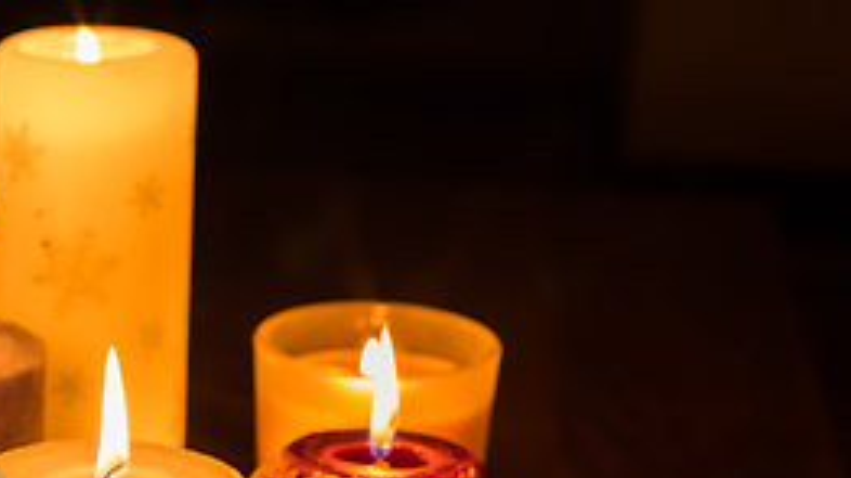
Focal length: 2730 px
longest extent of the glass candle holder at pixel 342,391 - 0.08 metres
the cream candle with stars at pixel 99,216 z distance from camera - 0.82 metres
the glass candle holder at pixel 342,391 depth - 0.85 metres
